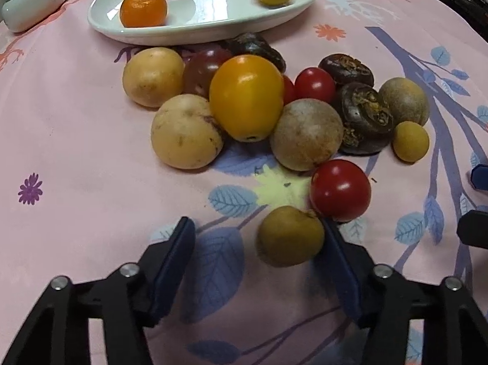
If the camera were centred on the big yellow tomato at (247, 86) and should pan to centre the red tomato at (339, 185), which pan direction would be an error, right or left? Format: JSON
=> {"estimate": "left"}
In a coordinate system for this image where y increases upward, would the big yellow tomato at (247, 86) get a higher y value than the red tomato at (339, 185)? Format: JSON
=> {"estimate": "yes"}
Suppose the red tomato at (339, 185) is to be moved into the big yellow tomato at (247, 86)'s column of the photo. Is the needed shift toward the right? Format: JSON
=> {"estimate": "no"}
